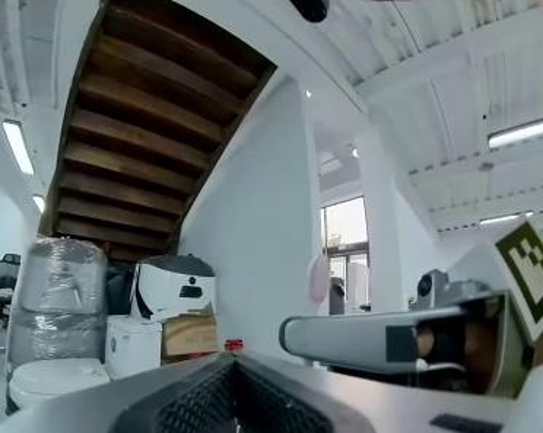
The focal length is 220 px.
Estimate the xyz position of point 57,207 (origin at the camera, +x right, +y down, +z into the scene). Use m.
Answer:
(-1.899, -0.138, 1.441)

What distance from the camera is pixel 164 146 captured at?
1657 mm

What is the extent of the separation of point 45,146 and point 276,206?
3.283m

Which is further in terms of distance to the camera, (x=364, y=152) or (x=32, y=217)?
(x=32, y=217)

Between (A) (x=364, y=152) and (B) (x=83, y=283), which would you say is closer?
(B) (x=83, y=283)

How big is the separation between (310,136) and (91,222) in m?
2.141

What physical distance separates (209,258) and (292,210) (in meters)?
0.950

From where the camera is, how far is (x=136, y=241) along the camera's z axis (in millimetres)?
2075

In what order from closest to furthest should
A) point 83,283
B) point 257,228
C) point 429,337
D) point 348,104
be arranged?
point 429,337 → point 83,283 → point 257,228 → point 348,104

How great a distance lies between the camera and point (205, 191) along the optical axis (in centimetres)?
224.9

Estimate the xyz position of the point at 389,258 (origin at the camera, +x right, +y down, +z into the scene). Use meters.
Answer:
(0.926, 0.311, 1.653)

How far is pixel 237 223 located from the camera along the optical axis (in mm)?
1690

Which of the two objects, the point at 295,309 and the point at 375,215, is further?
the point at 375,215

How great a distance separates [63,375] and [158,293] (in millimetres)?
705

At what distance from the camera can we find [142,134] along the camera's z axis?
1.535m

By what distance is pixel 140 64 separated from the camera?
119.3cm

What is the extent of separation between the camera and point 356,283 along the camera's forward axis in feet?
21.220

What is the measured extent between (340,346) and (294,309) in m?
1.114

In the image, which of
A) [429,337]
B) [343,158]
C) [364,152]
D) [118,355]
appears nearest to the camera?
[429,337]

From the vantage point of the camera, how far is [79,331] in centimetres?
82.6

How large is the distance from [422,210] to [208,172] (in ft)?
13.189

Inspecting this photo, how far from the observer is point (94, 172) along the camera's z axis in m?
1.530

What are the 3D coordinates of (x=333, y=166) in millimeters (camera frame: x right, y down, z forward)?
(1757, -1407, 6267)
